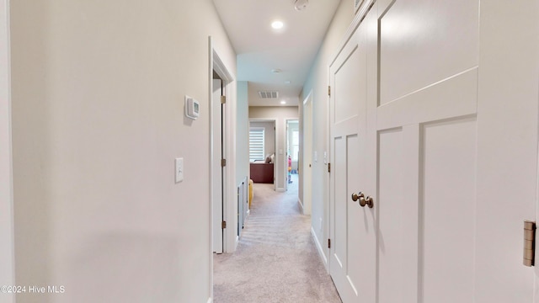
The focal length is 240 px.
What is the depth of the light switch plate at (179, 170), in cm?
122.3
